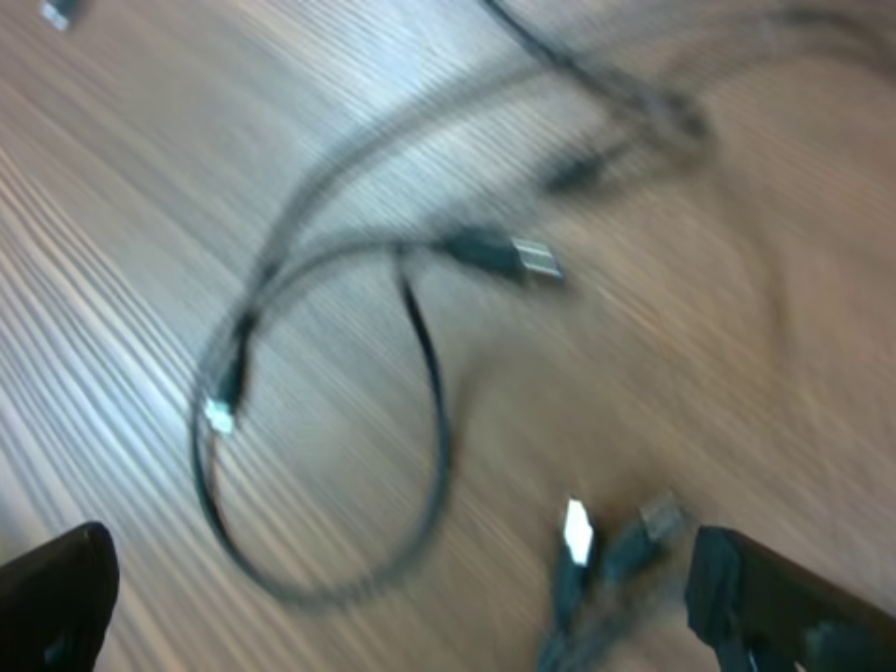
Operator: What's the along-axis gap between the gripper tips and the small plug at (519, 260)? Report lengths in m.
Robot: 0.131 m ahead.
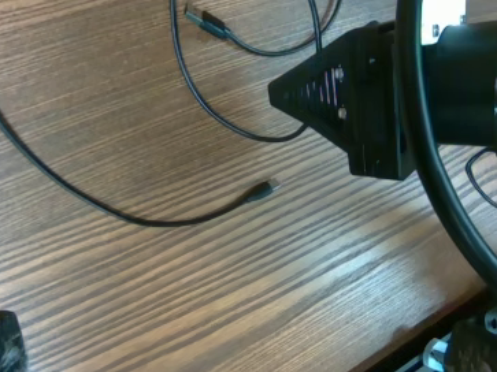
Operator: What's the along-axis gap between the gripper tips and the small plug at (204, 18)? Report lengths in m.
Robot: 0.250 m ahead.
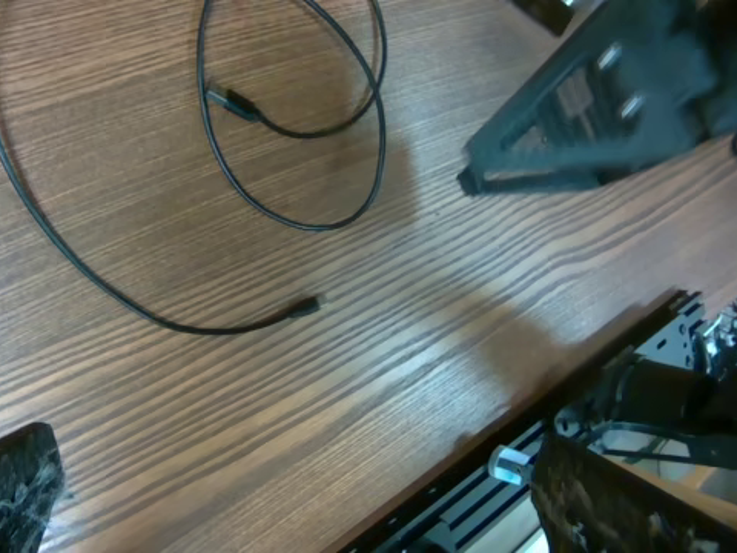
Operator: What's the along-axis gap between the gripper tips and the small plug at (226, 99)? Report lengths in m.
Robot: 0.247 m ahead.
